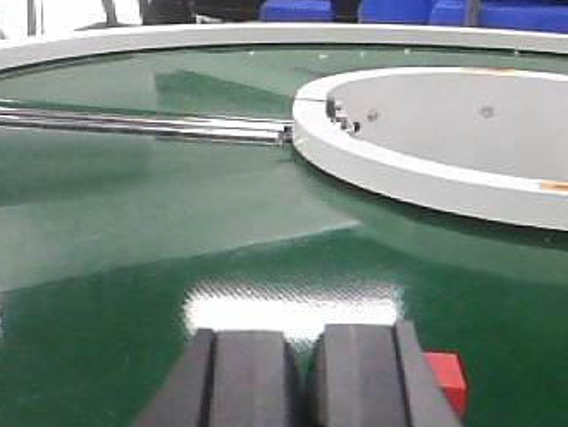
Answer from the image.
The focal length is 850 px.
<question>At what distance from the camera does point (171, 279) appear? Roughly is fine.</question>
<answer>Approx. 24 inches.</answer>
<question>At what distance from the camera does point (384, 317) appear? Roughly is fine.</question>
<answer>Approx. 23 inches.</answer>
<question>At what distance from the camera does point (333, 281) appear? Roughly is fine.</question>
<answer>Approx. 25 inches.</answer>
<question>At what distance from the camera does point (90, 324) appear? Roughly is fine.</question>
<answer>Approx. 21 inches.</answer>
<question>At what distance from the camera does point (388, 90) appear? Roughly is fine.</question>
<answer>Approx. 49 inches.</answer>
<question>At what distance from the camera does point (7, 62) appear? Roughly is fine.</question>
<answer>Approx. 52 inches.</answer>
